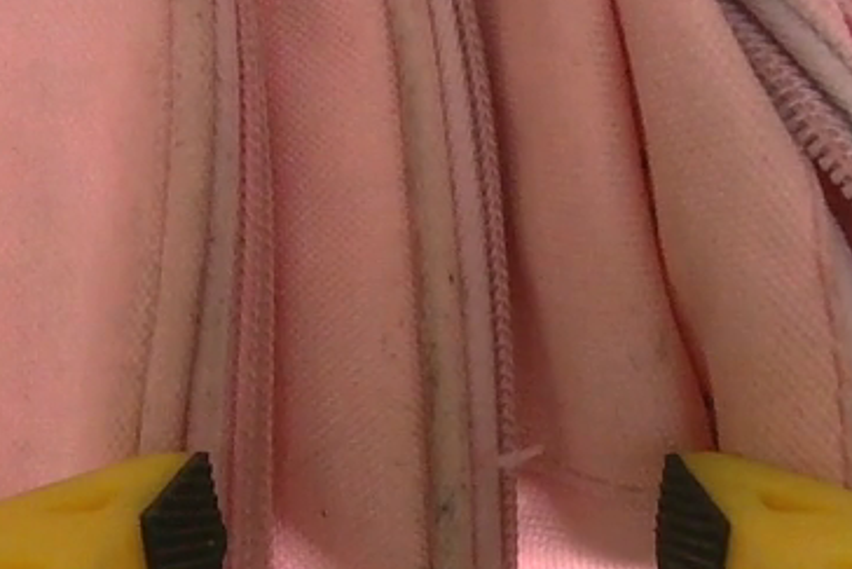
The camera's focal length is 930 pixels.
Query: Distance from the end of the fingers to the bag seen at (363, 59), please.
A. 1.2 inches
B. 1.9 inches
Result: B. 1.9 inches
